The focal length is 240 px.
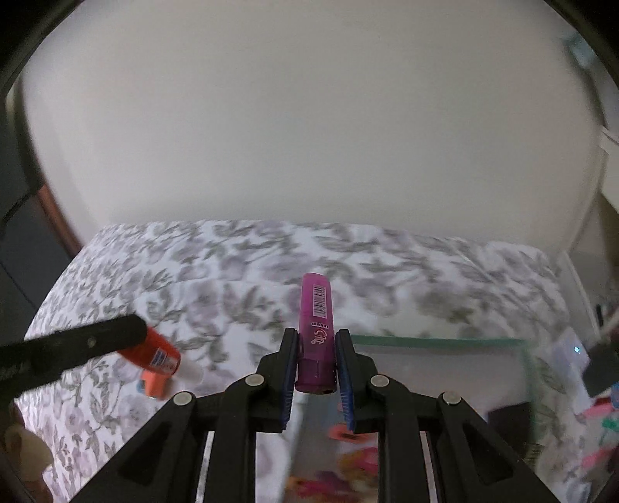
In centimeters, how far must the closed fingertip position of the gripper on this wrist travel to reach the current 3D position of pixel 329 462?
13.7

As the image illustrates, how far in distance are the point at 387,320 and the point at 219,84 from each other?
0.446m

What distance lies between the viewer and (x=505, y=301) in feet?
0.802

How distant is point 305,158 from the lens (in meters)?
0.352

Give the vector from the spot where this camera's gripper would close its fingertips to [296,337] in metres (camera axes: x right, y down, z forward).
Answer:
(-0.010, -0.004, -0.014)

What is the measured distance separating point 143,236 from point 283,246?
16.09 inches

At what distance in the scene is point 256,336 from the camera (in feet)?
0.879

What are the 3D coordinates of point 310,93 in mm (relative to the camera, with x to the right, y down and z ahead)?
(-5, -263, 277)

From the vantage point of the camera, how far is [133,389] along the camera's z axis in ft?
0.730

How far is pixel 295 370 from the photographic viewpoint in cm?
10.0

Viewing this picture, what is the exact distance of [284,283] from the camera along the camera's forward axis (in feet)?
1.047

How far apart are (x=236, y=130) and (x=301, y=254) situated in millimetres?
247

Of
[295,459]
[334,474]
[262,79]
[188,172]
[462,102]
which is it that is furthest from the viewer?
[188,172]

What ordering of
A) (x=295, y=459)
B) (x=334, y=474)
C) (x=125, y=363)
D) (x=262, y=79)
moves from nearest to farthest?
(x=334, y=474) < (x=295, y=459) < (x=125, y=363) < (x=262, y=79)

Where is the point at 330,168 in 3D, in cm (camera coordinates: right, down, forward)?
(2.7, -16.5, 35.3)

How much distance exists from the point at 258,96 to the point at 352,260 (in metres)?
0.300

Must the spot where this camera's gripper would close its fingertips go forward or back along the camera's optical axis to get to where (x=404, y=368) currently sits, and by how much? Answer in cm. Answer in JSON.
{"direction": "forward", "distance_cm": 8.6}

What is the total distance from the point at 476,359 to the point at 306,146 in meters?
0.375

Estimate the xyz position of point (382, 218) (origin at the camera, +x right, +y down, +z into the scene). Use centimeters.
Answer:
(11.5, -9.1, 38.0)

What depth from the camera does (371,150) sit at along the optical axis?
1.032ft

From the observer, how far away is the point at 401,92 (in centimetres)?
24.2

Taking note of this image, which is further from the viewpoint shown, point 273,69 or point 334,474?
point 273,69

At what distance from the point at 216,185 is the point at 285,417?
0.463 metres

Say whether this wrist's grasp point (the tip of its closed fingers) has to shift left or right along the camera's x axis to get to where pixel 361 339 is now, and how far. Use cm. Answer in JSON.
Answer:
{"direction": "right", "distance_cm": 4.6}

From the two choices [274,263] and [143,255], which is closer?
[274,263]

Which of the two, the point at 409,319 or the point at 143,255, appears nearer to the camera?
the point at 409,319

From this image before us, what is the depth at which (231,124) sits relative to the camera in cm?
33.7
